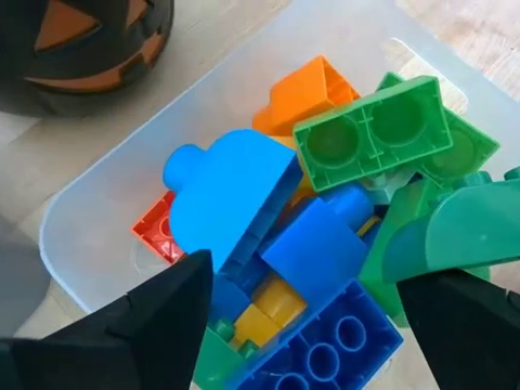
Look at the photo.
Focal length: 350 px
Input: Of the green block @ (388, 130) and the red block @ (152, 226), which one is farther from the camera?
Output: The red block is more distant.
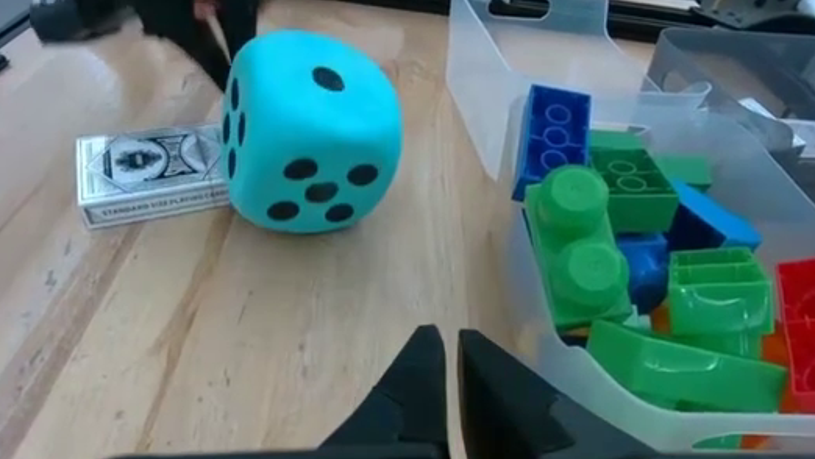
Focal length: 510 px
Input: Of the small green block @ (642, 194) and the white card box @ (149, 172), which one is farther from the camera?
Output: The white card box is more distant.
